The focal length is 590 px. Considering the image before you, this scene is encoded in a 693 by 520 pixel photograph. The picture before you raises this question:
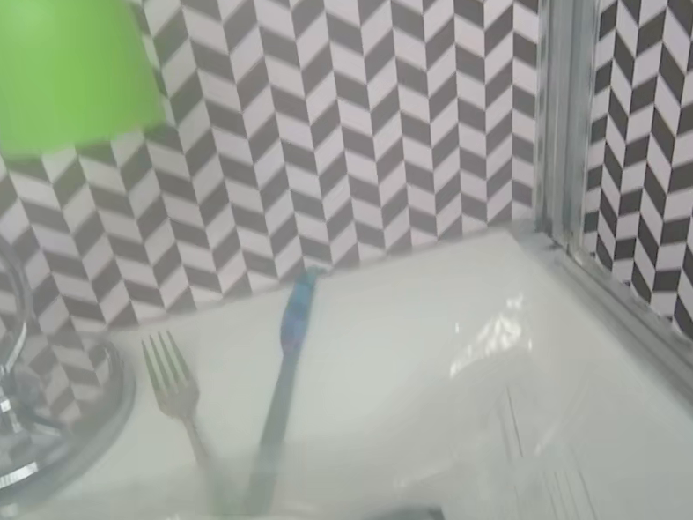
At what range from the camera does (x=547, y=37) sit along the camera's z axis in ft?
1.521

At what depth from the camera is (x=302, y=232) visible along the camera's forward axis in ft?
1.630

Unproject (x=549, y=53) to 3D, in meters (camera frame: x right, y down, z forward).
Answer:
(0.152, -0.147, 0.465)

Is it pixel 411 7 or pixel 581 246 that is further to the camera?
pixel 581 246

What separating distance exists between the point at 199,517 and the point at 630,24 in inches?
15.71

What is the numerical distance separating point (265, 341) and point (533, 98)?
0.288 m

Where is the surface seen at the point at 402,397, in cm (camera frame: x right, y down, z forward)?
(3.2, 7.8, 36.4)

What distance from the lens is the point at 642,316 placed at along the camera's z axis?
1.439ft

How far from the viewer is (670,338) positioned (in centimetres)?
42.0

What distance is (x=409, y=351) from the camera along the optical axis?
400 millimetres

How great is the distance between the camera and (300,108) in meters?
0.455

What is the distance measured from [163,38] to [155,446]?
256mm

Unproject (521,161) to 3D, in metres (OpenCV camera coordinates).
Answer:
(0.149, -0.080, 0.529)

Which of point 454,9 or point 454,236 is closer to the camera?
point 454,9

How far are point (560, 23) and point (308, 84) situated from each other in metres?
0.191

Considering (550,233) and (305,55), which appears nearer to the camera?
(305,55)

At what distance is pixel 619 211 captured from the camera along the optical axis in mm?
468

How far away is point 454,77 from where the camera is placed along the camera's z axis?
477 millimetres

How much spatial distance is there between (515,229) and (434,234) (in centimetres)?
7.8

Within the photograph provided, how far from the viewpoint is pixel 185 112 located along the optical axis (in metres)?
0.430

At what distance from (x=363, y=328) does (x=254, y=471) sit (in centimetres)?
13.3
